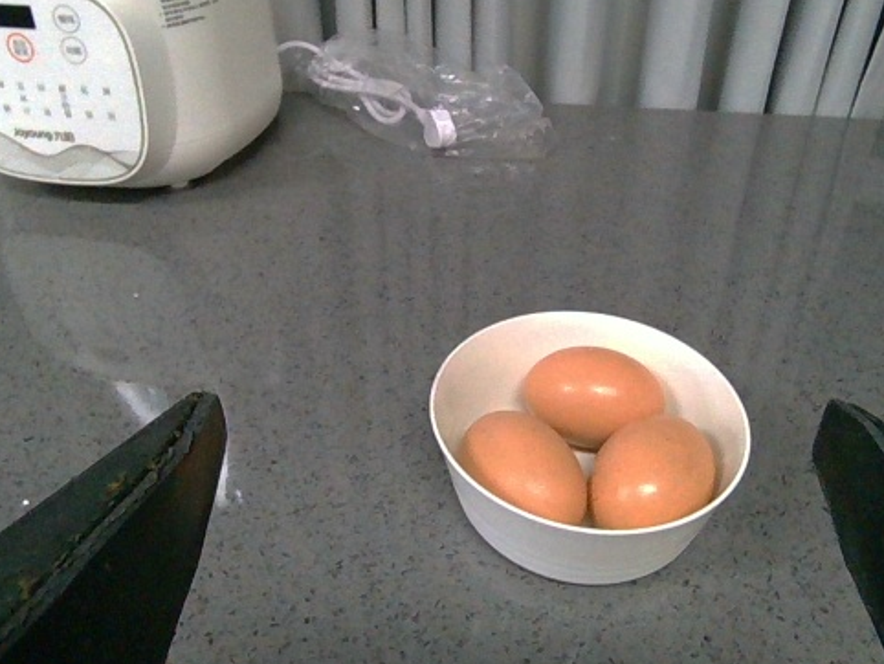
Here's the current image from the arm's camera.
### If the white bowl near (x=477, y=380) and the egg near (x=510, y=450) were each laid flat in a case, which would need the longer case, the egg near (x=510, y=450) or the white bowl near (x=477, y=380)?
the white bowl

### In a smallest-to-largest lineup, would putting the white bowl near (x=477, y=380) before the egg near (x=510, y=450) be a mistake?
yes

